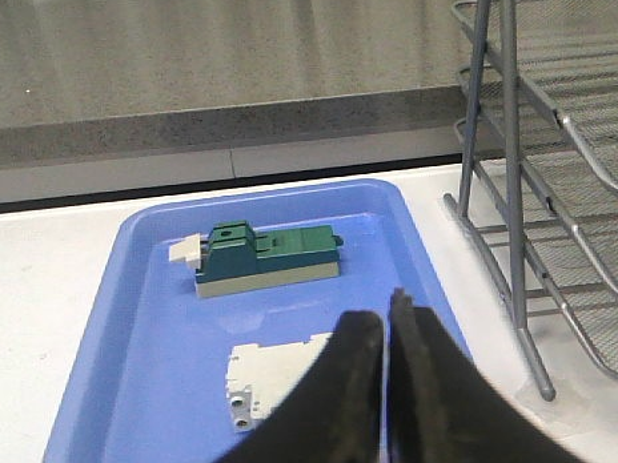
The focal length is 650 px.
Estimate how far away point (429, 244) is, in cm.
60.7
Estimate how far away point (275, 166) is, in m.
0.722
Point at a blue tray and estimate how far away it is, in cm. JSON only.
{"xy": [141, 422], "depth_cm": 43.3}
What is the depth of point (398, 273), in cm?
55.7
